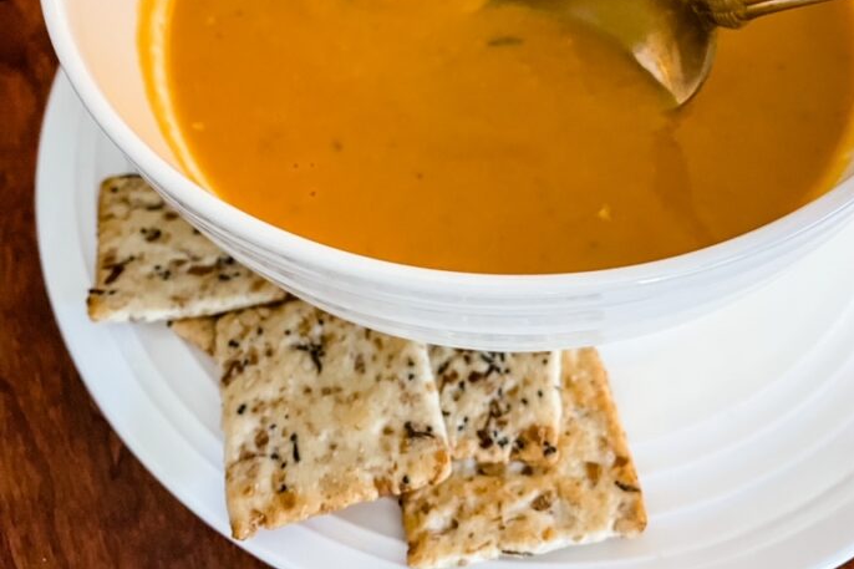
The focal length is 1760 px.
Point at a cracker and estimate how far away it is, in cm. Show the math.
Location: (537, 492)
Edges: (410, 560), (624, 436)
Size in pixels = √((624 − 410)² + (560 − 436)²) = 247 px
Actual size ≈ 4.6 cm
Depth = focal length × actual size ÷ size in pixels = 1760 × 4.6 ÷ 247 = 32.8 cm
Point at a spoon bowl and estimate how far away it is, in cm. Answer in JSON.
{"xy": [626, 4], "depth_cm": 38.6}
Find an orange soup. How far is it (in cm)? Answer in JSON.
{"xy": [464, 86], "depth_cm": 38.2}
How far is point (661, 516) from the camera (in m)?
0.329
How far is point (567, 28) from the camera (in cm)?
39.1
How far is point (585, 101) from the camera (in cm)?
37.8
